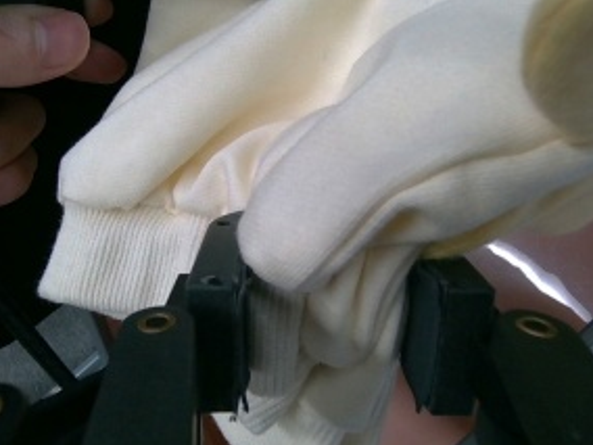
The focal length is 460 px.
From where the picture was taken, the spot at pixel x=82, y=260 is about 0.11 metres away.
The spot at pixel x=318, y=425 and the spot at pixel x=44, y=416 differ in depth, and the closer of them is the spot at pixel x=44, y=416.
In camera coordinates, the spot at pixel x=439, y=47 has a depth of 0.08 metres.
The camera's distance to the spot at pixel x=362, y=13 is greater than its distance to the spot at pixel x=552, y=356 by 0.03 metres.
distance from the spot at pixel x=439, y=47 to the spot at pixel x=552, y=356 is roughly 0.05 metres
The depth of the spot at pixel x=449, y=101 is 0.07 metres.
